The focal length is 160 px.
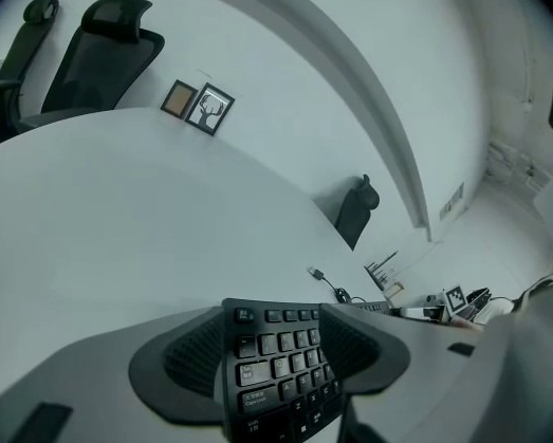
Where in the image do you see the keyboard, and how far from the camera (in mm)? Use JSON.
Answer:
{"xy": [277, 373], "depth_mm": 87}

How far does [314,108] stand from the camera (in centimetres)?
71.8

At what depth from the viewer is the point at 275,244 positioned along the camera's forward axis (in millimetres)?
291

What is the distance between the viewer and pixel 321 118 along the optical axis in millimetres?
758

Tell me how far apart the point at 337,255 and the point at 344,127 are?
2.424 ft

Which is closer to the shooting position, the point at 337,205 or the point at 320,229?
the point at 320,229

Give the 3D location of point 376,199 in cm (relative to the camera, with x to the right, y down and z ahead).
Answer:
(73.1, -17.2, 105.6)

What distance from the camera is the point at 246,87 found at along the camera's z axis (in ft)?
1.969

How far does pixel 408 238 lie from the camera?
1682 mm

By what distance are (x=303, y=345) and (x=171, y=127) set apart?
2.095 feet

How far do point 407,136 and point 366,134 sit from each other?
0.260 m

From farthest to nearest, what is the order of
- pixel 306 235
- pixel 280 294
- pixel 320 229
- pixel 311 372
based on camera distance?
pixel 320 229 > pixel 306 235 > pixel 280 294 > pixel 311 372

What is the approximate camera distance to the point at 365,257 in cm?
165.6

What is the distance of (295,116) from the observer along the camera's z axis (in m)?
0.729

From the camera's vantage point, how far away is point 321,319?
0.278 feet

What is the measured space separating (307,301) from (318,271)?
0.090 meters

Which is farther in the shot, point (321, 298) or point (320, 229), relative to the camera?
point (320, 229)

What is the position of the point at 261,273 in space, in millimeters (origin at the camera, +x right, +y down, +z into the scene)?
(-20, 70, 206)
